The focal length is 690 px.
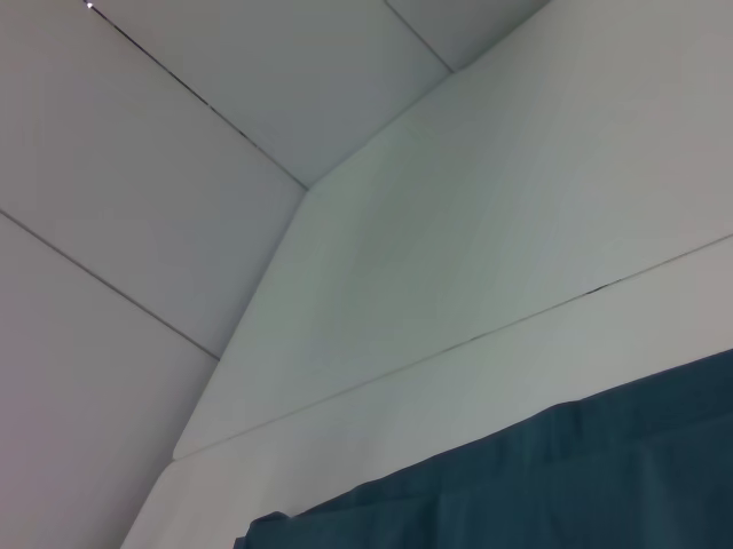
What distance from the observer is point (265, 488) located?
2.274ft

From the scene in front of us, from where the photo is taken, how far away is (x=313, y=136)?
1.24 metres

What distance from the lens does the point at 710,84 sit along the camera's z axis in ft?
1.75

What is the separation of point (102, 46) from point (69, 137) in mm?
184

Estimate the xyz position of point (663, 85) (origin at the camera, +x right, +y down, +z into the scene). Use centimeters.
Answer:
(24.2, -16.0, 58.5)

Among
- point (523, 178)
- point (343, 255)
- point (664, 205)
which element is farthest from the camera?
point (343, 255)

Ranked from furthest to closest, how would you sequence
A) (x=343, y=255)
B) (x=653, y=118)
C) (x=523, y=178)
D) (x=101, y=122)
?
1. (x=101, y=122)
2. (x=343, y=255)
3. (x=523, y=178)
4. (x=653, y=118)

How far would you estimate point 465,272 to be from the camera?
64.8cm

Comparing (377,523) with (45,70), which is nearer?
(377,523)

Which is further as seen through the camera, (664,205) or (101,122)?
(101,122)

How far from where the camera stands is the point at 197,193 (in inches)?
47.43

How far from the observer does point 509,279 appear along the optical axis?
1.903 feet

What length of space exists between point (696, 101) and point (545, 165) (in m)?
0.15

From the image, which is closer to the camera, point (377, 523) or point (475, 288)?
point (377, 523)

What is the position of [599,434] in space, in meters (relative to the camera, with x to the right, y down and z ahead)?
(0.126, 0.088, 0.391)

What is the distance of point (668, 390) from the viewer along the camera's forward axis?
0.37 metres

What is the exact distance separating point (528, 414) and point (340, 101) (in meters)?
0.81

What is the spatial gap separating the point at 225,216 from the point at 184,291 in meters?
0.16

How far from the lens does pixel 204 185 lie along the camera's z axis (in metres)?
1.22

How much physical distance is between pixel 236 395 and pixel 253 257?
360 millimetres

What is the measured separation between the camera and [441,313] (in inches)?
24.94

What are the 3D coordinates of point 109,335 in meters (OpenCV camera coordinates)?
(-0.397, 0.088, 1.050)

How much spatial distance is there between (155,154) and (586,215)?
0.84 metres
